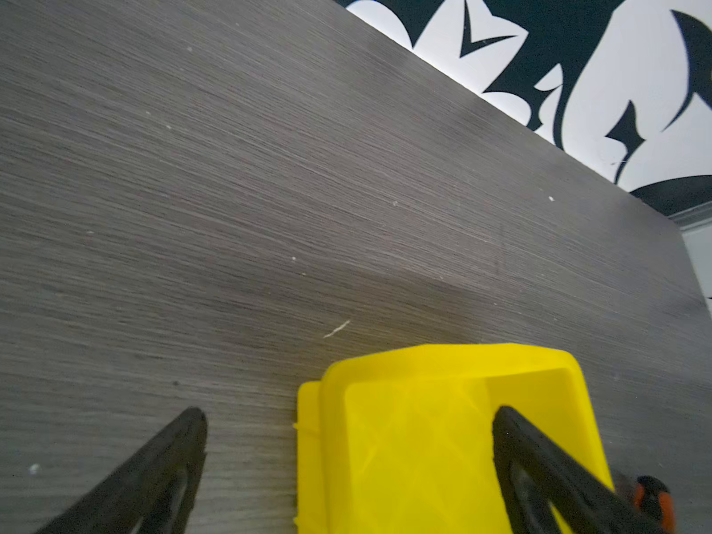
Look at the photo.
(1) What's the depth of the bin near x=416, y=444 in this frame, in millimeters? Leave out the unit.
Solution: 216
(2) From this vantage point, how far off is point x=578, y=92, in millimeters? Leave out the unit.
Solution: 455
(3) I'd like the distance from the camera to point x=647, y=163. [millimeters] Leave out the unit.
Solution: 554
(4) Depth estimate for point x=573, y=318, please. [millimeters] Leave out the unit.
Solution: 361
